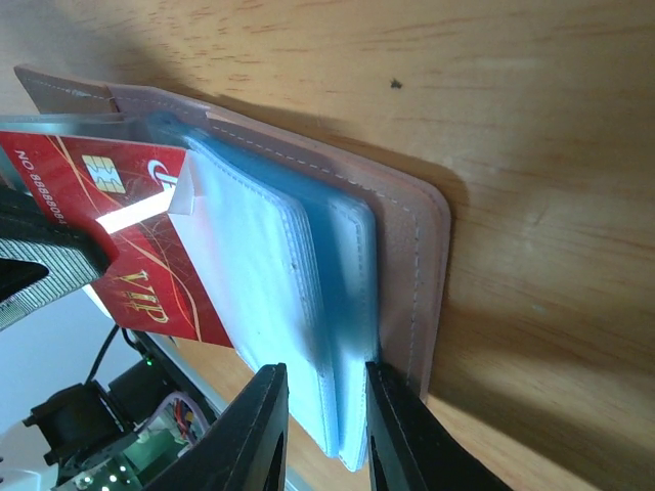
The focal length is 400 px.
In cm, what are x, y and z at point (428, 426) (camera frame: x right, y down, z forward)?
(1.7, 2.9, 6.4)

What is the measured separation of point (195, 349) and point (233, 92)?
269 millimetres

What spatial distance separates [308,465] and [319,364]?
0.609ft

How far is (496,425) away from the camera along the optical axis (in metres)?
0.080

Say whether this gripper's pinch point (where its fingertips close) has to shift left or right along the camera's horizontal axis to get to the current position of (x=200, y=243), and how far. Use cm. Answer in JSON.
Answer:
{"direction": "left", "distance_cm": 3.5}

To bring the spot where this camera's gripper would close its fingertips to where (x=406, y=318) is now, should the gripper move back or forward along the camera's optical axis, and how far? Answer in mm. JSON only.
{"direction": "back", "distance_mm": 20}

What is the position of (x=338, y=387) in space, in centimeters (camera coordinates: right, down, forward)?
(0.3, 3.6, 10.1)

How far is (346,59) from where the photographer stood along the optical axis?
0.057 m

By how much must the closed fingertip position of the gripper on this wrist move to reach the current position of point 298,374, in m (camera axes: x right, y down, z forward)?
(-0.008, 0.002, 0.013)

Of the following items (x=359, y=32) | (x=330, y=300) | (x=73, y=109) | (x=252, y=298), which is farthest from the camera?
(x=73, y=109)

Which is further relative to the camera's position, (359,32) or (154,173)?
(154,173)

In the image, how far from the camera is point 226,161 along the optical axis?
0.263 feet

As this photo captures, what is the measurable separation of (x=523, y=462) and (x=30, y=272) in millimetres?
145

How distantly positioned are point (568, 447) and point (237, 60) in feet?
0.299

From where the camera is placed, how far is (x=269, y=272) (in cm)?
8.7

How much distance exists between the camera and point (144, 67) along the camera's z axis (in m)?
0.106

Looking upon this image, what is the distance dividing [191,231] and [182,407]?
43.3 centimetres

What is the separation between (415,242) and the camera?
6.4cm

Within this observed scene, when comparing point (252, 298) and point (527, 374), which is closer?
point (527, 374)

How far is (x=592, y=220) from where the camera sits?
0.045 meters

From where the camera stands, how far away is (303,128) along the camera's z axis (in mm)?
73

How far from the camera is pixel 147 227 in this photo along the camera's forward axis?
11.1 centimetres

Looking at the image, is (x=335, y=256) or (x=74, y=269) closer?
(x=335, y=256)

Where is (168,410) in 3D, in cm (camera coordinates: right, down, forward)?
(-19.5, 21.0, 50.0)

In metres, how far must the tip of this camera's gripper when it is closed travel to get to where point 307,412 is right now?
0.029

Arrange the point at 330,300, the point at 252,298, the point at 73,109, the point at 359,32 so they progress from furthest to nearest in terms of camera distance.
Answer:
the point at 73,109
the point at 252,298
the point at 330,300
the point at 359,32

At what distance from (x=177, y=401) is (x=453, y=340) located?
0.478 meters
